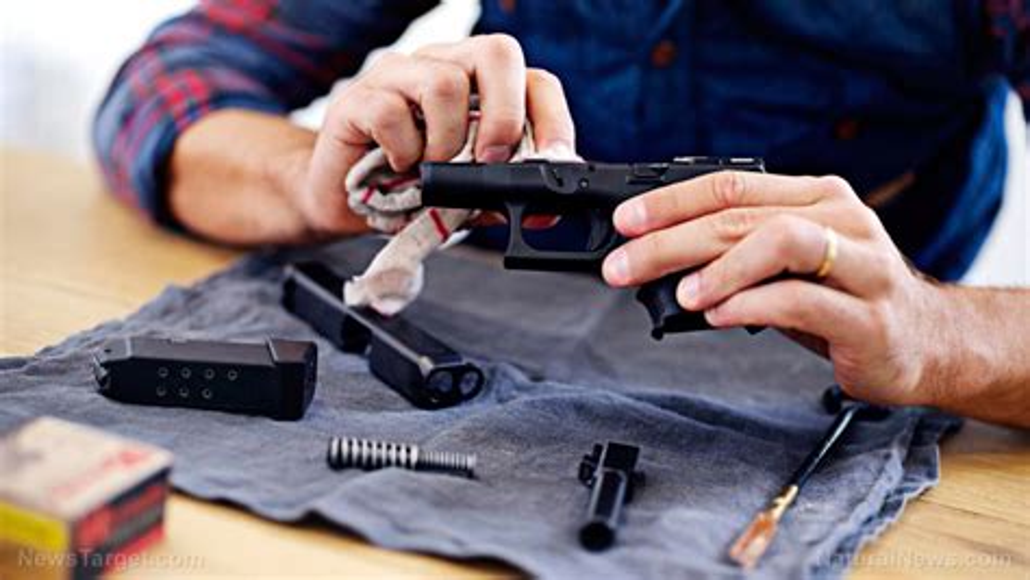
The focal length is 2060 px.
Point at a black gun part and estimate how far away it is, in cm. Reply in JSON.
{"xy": [574, 200], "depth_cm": 94.5}
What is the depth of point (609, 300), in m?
1.191
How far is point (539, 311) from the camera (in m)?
1.160
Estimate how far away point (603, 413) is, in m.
0.977
